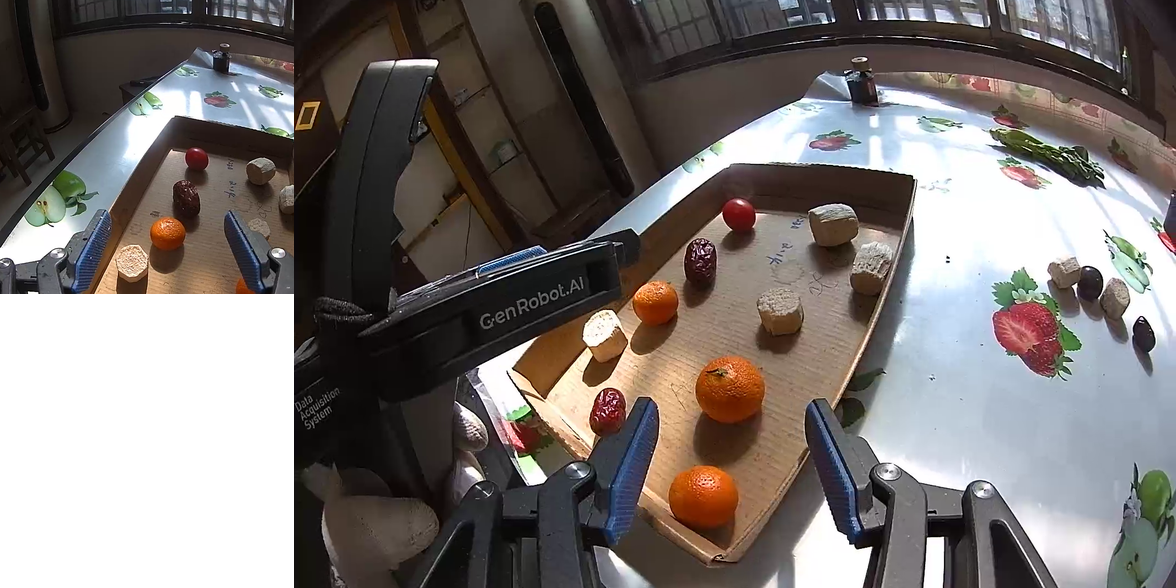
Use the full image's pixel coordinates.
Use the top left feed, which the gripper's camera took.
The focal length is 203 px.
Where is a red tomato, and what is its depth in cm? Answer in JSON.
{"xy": [196, 158], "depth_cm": 26.0}
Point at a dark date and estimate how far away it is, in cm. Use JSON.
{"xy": [185, 198], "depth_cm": 21.2}
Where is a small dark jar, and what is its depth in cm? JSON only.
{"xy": [221, 59], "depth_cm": 59.8}
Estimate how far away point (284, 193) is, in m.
0.218
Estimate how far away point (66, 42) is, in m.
1.453
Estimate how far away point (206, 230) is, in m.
0.206
